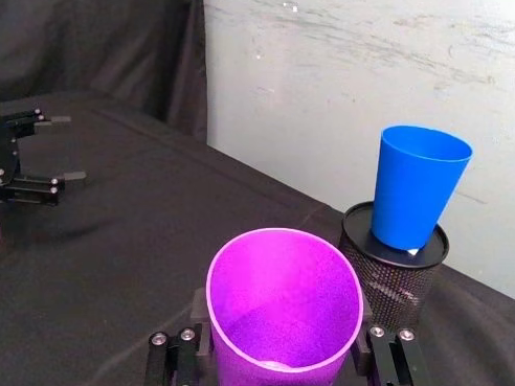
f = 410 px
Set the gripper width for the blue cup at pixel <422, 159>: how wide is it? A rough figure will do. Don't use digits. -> five centimetres
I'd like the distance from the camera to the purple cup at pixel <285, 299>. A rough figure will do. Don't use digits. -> eighteen centimetres
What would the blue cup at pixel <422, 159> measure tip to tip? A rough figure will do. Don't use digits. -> nine centimetres
